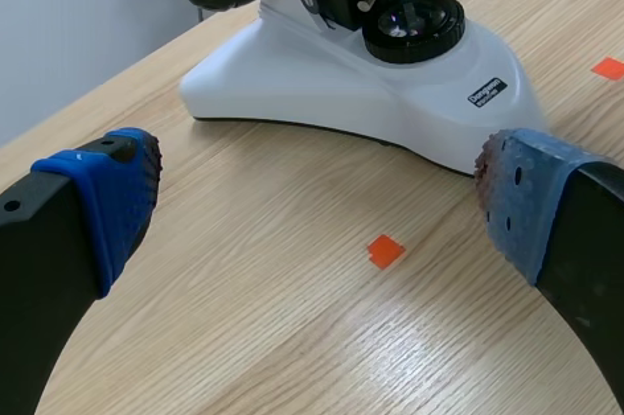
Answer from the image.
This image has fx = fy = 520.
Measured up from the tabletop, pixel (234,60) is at 5.6 cm.
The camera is 27.9 cm above the tabletop.
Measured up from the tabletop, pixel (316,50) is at 6.5 cm.
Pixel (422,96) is 6.1 cm above the tabletop.
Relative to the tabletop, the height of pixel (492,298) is 0.0 cm.
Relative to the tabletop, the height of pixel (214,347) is 0.0 cm.
